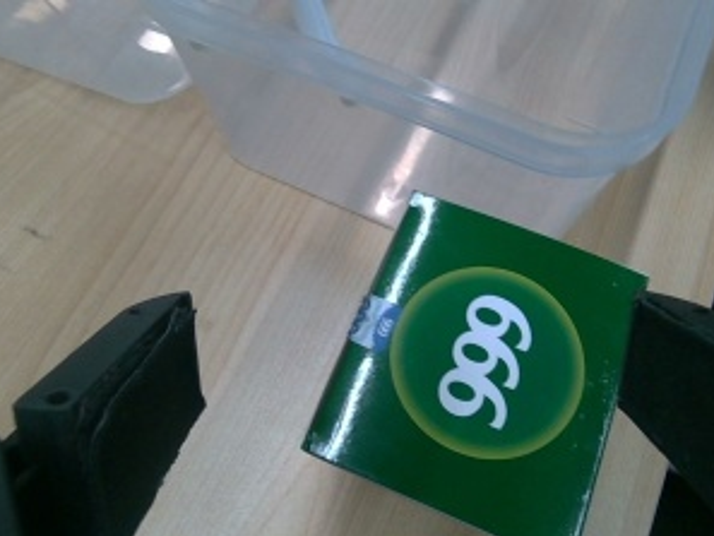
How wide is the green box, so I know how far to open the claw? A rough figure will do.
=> about 74 mm
